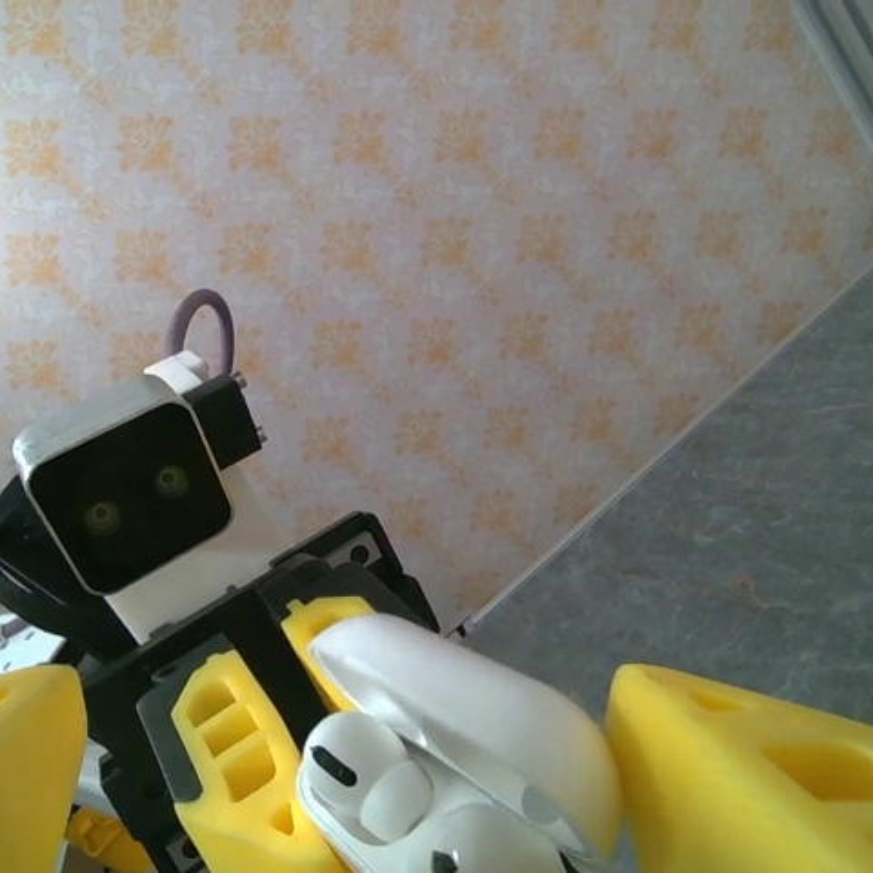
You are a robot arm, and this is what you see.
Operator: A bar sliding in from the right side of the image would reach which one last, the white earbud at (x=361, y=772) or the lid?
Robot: the white earbud
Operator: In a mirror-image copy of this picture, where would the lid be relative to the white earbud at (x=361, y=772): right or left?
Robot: left
